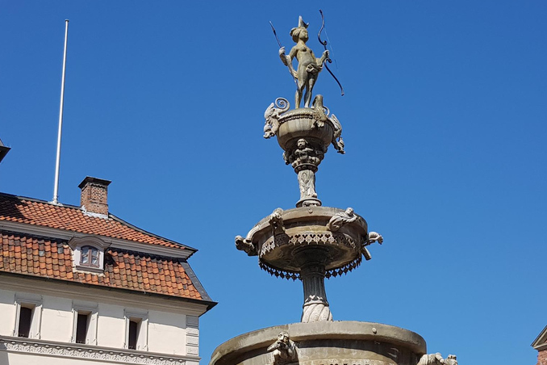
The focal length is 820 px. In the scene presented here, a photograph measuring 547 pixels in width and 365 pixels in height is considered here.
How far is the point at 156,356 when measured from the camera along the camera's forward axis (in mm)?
29566

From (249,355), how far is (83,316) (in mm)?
19603

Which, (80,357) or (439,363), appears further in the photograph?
(80,357)

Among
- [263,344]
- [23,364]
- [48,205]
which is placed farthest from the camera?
[48,205]

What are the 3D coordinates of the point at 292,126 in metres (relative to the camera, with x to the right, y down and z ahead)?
(0.30, -0.90, 13.15)

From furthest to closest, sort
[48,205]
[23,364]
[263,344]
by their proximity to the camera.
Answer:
[48,205] → [23,364] → [263,344]

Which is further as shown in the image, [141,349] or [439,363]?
[141,349]

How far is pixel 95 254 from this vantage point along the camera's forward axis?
1185 inches

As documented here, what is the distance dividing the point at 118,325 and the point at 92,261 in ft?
8.28

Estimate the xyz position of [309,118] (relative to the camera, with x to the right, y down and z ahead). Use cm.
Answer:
(57, -102, 1313)

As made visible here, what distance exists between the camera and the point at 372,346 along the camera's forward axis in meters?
10.6

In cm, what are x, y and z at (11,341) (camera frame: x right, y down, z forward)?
(-869, 527, 2740)

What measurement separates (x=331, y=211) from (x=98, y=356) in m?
18.7

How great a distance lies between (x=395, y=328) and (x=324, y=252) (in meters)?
2.12

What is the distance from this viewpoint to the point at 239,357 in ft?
36.2

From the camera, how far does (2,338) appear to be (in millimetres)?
27276

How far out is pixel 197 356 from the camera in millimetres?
30322

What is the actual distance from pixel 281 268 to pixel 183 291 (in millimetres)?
18482

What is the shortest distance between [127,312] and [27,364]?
12.9 feet

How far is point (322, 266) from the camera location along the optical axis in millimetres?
12648

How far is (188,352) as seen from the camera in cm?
3027

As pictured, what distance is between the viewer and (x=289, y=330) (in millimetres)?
10465

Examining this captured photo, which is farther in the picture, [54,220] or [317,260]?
[54,220]
